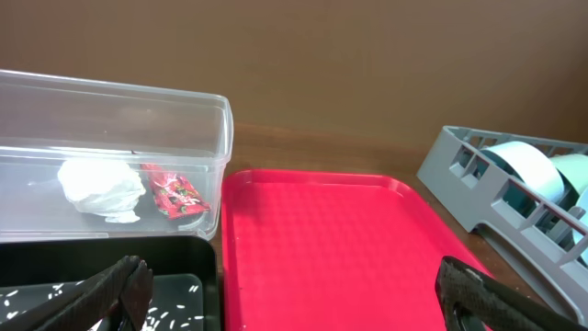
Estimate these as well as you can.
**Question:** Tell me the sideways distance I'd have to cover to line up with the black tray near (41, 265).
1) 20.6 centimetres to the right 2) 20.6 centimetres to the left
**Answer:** 2)

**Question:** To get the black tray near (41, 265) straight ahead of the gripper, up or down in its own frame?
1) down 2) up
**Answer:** 1)

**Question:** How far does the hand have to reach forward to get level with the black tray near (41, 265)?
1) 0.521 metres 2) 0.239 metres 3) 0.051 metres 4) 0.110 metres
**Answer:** 4)

